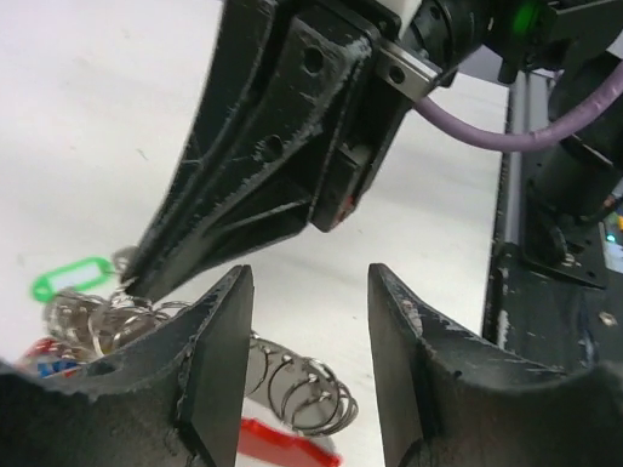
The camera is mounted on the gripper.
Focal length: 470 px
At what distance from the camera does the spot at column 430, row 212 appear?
From the lens, the spot at column 430, row 212 is about 16.3 in away.

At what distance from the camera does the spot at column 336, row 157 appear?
From the lens, the spot at column 336, row 157 is about 7.0 in away.

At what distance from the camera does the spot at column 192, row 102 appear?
From the lens, the spot at column 192, row 102 is about 19.0 in away.

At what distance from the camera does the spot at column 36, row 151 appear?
From the lens, the spot at column 36, row 151 is about 15.5 in away.

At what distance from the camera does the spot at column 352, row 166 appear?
From the lens, the spot at column 352, row 166 is about 6.9 in away.

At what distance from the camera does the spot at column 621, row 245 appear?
From the lens, the spot at column 621, row 245 is about 16.4 in away.

